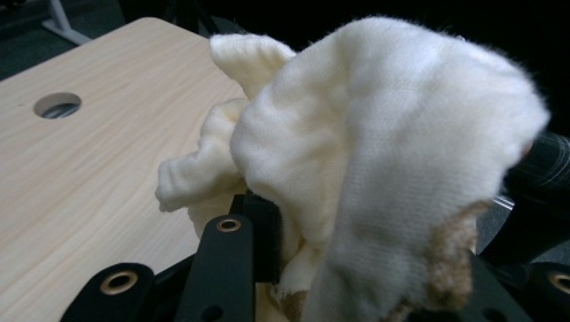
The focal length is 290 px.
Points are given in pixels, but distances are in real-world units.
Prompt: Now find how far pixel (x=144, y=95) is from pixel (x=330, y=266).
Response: They're about 39.9 cm apart.

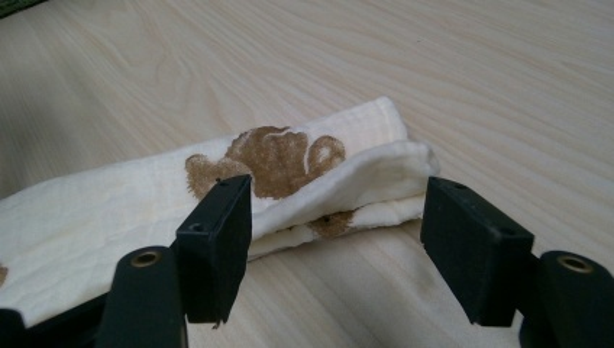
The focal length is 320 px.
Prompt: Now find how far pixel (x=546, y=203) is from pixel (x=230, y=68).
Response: They're about 20.0 cm apart.

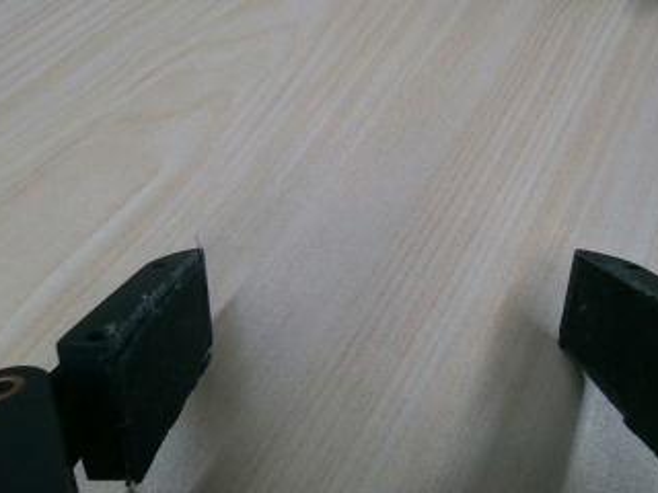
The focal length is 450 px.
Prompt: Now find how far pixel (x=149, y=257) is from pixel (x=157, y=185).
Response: They're about 2.2 cm apart.

